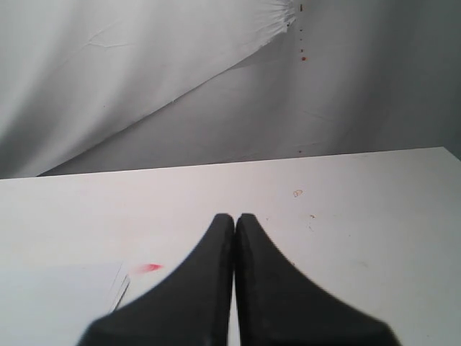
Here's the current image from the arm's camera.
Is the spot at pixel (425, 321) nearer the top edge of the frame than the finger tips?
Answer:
No.
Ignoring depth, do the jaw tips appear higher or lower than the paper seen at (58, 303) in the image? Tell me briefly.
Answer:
The jaw tips are higher in the image.
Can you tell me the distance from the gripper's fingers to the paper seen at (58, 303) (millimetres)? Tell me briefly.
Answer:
Something like 360 mm.
